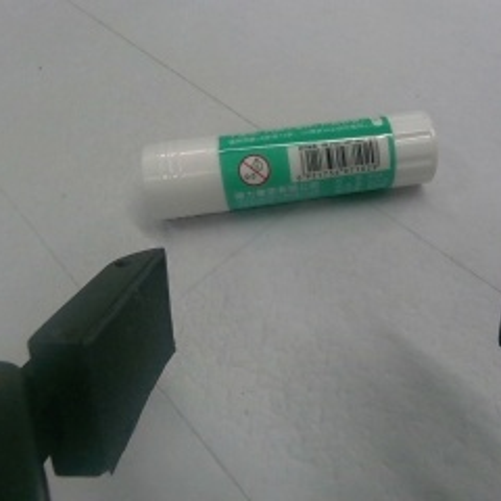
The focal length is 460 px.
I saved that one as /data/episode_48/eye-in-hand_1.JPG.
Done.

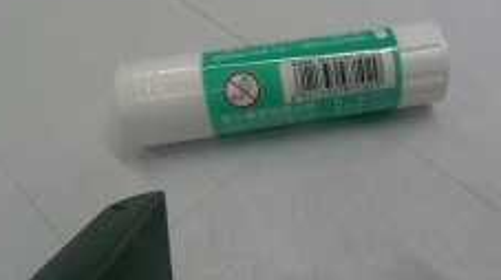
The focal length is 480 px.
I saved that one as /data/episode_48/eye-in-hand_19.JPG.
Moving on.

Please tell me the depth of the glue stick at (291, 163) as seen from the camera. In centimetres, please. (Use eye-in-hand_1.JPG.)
14.6

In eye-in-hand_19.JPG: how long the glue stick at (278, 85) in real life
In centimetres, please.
9.6

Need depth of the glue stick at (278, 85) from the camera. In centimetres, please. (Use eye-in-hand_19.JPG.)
13.7

